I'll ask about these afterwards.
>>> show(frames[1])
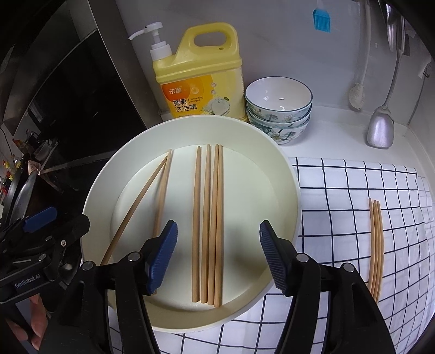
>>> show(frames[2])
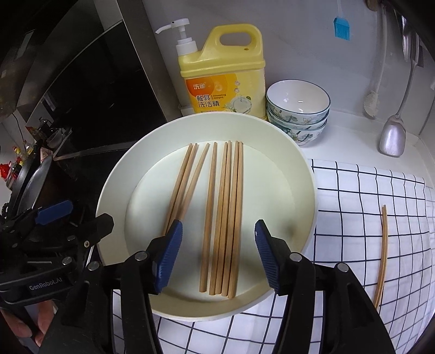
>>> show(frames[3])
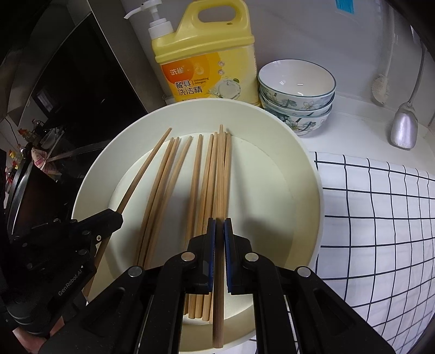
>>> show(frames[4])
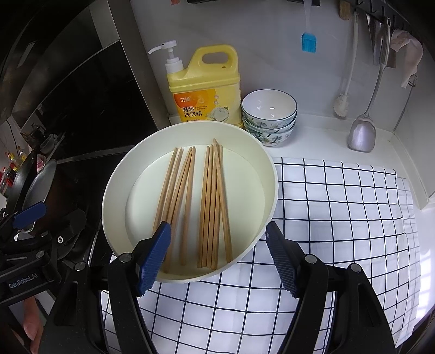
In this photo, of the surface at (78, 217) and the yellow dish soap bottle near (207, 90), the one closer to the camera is the surface at (78, 217).
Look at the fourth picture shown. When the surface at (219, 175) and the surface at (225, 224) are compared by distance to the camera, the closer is the surface at (225, 224).
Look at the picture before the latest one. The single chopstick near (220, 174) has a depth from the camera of twenty centimetres.
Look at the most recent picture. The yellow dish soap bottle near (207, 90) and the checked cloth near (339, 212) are thirty-four centimetres apart.
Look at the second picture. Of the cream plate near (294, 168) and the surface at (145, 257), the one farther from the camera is the cream plate near (294, 168).
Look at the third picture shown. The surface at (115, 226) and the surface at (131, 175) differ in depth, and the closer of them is the surface at (115, 226).
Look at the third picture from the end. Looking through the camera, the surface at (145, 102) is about twenty-nine centimetres away.
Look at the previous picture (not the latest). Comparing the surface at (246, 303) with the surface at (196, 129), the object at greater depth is the surface at (196, 129).
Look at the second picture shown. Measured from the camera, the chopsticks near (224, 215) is twenty-two centimetres away.
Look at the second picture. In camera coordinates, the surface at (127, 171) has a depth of twenty-five centimetres.
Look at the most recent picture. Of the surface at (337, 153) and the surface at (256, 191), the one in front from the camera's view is the surface at (256, 191).
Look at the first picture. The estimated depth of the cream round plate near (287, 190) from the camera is eighteen centimetres.
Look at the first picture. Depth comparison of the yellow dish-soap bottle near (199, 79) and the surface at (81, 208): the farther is the surface at (81, 208).
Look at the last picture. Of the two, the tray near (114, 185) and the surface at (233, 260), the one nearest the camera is the surface at (233, 260).
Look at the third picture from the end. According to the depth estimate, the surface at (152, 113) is thirty-one centimetres from the camera.
